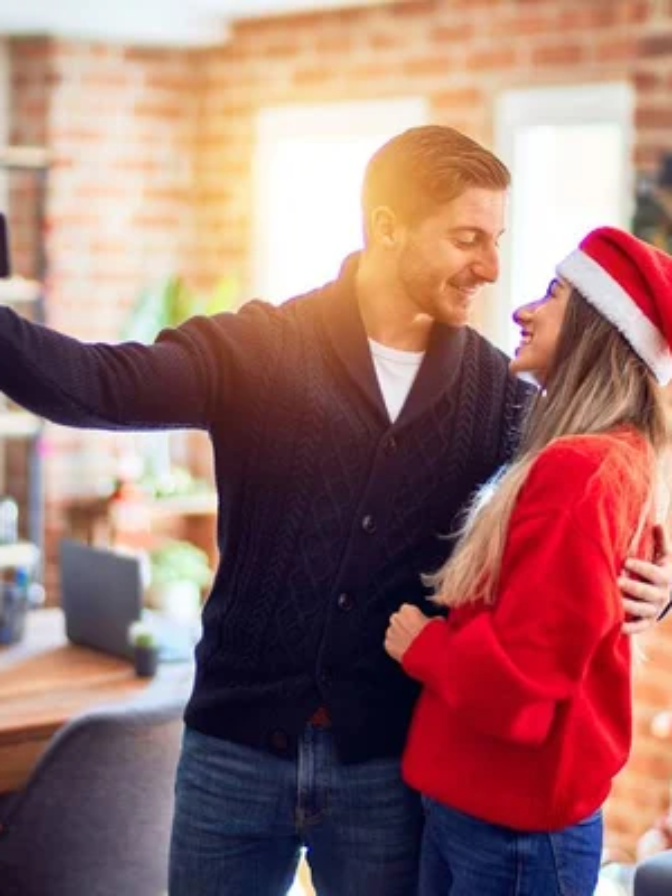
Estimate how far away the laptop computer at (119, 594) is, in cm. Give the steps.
Edge pixels: (63, 619), (195, 620)
Physical size: about 28.5 cm
Size in pixels = sqrt((195 - 63)^2 + (620 - 619)^2) = 132 px
Focal length: about 1690 px
Distance = focal length * physical size / size in pixels = 1690 * 28.5 / 132 = 364.9 cm
